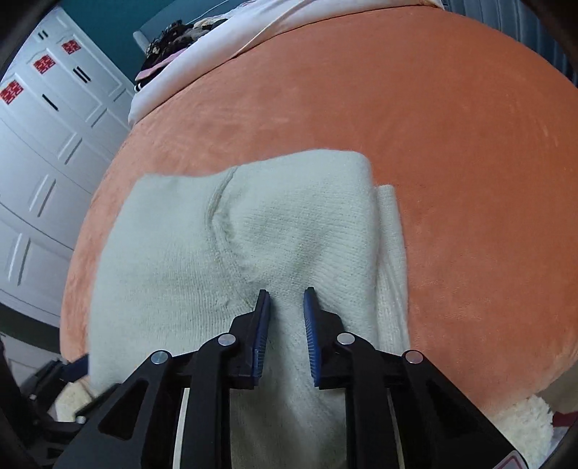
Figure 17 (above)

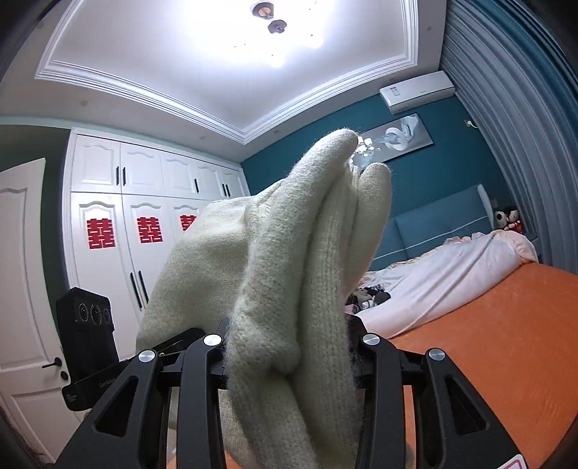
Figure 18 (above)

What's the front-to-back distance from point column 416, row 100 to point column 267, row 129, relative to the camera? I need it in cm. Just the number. 57.3
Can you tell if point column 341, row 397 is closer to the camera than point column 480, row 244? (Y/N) Y
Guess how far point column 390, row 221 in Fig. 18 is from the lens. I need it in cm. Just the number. 192.9
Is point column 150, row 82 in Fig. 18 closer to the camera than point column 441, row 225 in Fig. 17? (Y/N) N
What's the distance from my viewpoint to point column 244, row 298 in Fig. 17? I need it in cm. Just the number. 12.8
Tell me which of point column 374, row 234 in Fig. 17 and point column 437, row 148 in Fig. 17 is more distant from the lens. point column 437, row 148 in Fig. 17
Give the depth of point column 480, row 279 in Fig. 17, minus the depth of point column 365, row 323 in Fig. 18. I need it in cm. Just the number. -100.4
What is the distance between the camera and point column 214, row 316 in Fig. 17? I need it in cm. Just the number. 12.7
